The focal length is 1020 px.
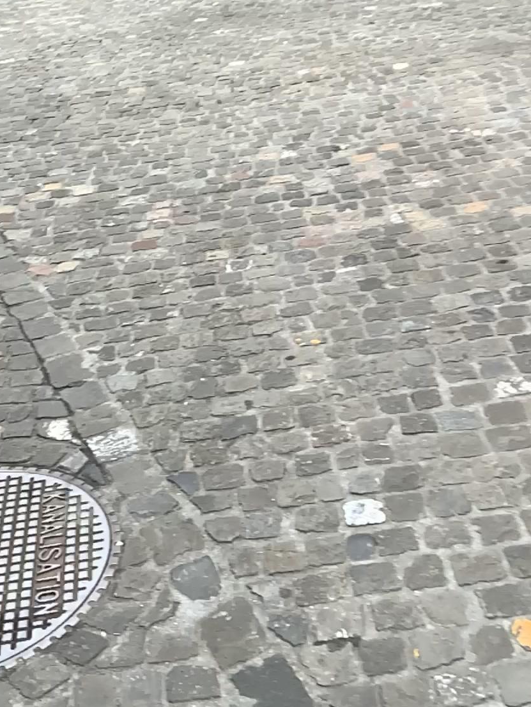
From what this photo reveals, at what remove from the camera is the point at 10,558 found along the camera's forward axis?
89.7 inches

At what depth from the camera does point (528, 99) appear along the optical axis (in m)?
4.76

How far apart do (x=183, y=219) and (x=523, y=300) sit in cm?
147

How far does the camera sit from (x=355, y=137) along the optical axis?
15.0 feet

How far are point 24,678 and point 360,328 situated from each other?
1441 mm

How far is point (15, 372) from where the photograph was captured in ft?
9.93

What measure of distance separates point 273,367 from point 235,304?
44 centimetres

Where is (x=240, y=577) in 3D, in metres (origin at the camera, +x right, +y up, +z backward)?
(-0.05, -0.47, -2.17)

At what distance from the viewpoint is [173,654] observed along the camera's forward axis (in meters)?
2.00

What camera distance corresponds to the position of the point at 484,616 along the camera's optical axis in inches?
78.3

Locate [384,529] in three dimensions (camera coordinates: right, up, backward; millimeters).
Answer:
(257, -380, -2236)

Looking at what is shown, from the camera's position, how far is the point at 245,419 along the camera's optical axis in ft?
8.74

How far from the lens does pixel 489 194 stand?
3.80 m

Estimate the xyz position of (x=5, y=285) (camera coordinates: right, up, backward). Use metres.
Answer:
(-0.92, 0.24, -3.57)

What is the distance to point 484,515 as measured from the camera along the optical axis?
223 cm
